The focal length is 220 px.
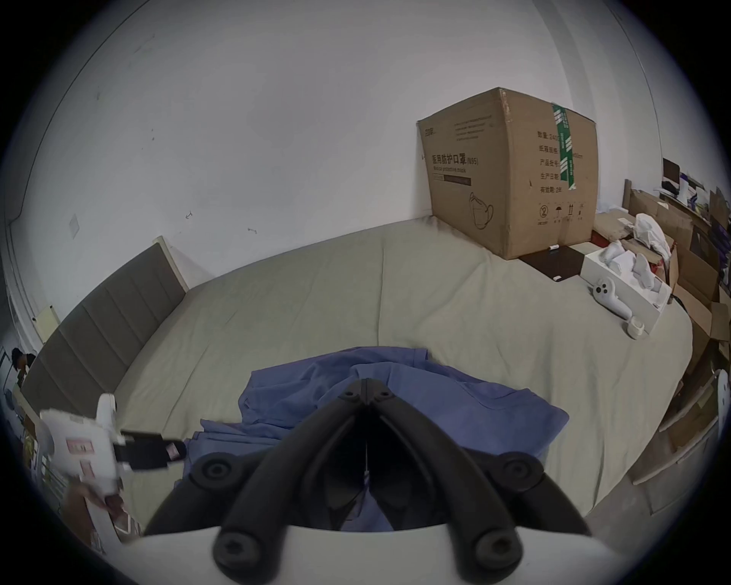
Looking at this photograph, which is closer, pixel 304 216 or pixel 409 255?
pixel 409 255

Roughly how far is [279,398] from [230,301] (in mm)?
553

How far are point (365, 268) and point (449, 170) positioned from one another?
1.738ft

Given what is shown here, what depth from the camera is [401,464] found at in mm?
65

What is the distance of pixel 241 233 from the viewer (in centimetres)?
97.2

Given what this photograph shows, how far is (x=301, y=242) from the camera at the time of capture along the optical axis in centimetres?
104.9

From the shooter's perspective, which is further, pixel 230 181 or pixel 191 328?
pixel 230 181

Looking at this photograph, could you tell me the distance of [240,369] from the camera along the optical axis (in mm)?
413

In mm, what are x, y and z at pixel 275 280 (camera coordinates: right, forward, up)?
(-335, 764, 48)

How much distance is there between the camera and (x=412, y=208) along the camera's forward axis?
1.041 m

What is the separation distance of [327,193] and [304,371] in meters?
0.852

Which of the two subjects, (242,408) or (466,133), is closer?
(242,408)

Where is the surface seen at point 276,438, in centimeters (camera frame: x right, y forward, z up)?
(-13.8, 27.0, -22.7)

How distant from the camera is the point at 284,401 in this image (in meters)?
0.315

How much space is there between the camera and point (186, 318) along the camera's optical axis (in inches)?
27.56

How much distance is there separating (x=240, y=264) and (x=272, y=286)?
500 millimetres

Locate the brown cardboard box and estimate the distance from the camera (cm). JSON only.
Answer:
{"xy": [510, 170], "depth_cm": 41.9}

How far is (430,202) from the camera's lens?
3.387ft
